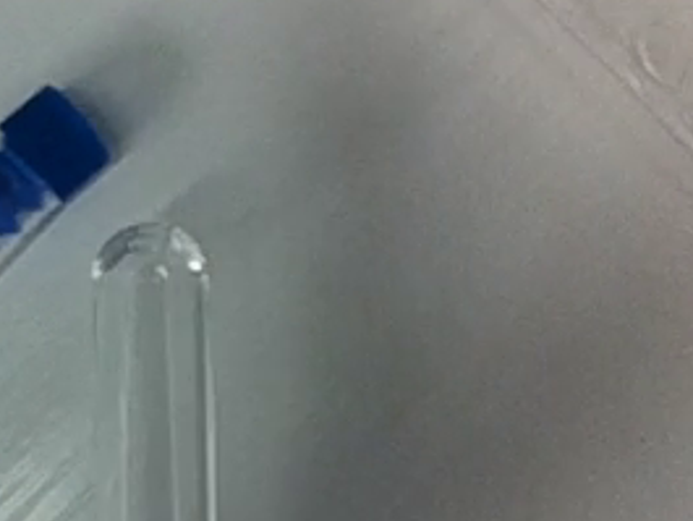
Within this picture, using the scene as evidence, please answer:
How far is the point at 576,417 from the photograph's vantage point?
0.397 feet

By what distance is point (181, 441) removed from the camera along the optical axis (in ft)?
0.357

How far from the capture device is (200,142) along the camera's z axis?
0.114 meters

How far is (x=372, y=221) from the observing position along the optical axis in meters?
0.118

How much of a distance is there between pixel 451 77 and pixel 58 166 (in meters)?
0.054

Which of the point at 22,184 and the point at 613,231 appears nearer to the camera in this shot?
the point at 22,184

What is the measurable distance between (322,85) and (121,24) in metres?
0.028

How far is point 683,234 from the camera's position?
128mm

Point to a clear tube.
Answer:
(155, 496)

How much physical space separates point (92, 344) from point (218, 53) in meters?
0.041

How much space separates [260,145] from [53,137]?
2.7 centimetres

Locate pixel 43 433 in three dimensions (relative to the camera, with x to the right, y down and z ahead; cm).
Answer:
(-3.7, 2.1, 10.5)

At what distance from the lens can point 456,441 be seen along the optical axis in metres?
0.117

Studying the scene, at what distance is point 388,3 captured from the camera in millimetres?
122

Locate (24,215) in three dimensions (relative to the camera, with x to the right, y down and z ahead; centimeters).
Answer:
(-3.9, -0.6, 10.4)

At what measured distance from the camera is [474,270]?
120mm

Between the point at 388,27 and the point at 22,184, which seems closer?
the point at 22,184
